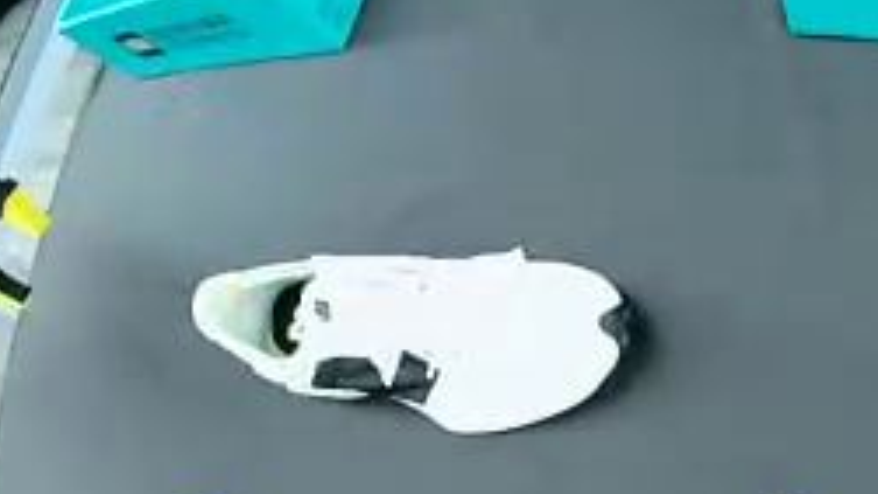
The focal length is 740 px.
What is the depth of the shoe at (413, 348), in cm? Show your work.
True span ≈ 10.2 cm
Opposite edges: (410, 257), (416, 408)
Span in pixels = sqrt((416 - 410)^2 + (408 - 257)^2) = 151 px
Depth = focal length * true span / span in pixels = 740 * 10.2 / 151 = 50.0 cm
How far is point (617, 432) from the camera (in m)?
0.448
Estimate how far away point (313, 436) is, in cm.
55.2
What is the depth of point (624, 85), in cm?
51.5
